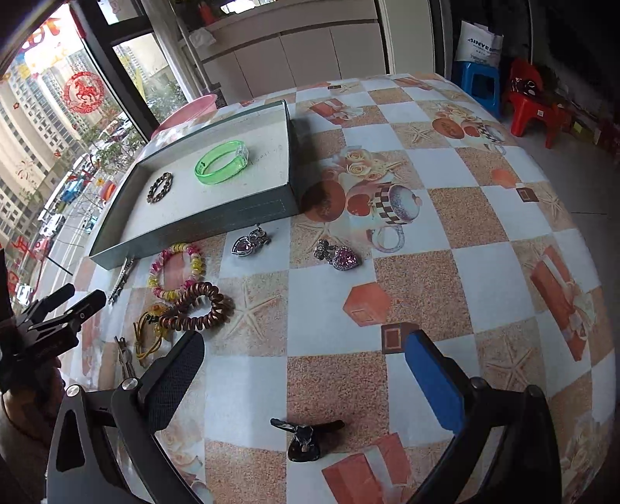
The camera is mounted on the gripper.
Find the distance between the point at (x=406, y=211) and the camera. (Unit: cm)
18.4cm
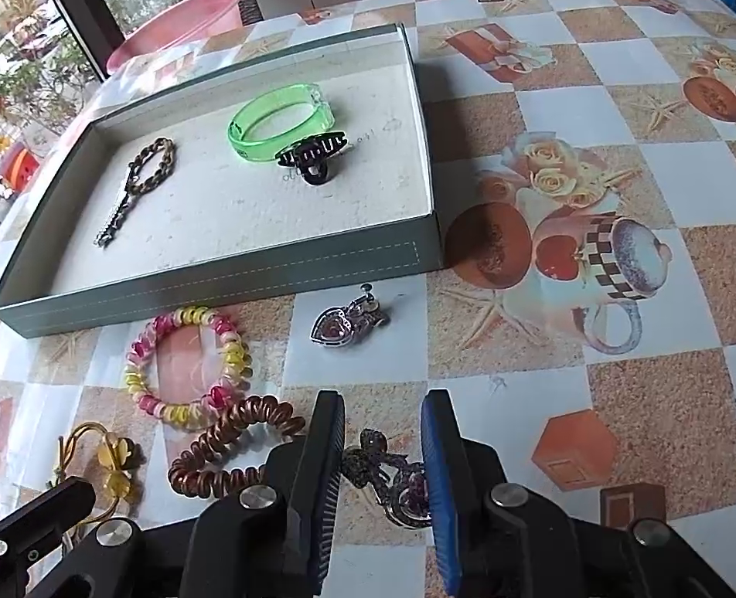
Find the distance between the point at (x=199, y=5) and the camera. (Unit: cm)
106.4cm
